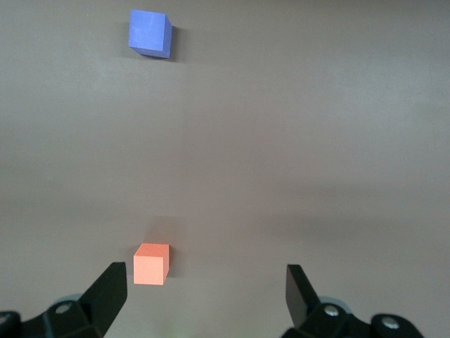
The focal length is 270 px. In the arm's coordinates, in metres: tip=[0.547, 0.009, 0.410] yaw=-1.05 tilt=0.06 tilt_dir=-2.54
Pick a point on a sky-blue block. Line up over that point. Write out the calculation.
Sky-blue block: pixel (150, 27)
Going straight down, the gripper lands at: (218, 164)
Gap right in the image ≈ -0.109 m
Gap up in the image ≈ 0.249 m
Image right, in the arm's axes = (cos(yaw), sin(yaw)) = (cos(-1.05), sin(-1.05)) = (0.498, -0.867)
Image up, in the arm's axes = (-sin(yaw), cos(yaw)) = (0.867, 0.498)
Move = gap right × image right + gap up × image up = -0.109 × (0.498, -0.867) + 0.249 × (0.867, 0.498) = (0.162, 0.219) m
New position = tip + move = (0.547, 0.009) + (0.162, 0.219) = (0.709, 0.228) m
Distance to move = √(0.162² + 0.219²) = 0.272 m
Lined up before moving (within 0.02 m)? 0.272 ≥ 0.02, so no
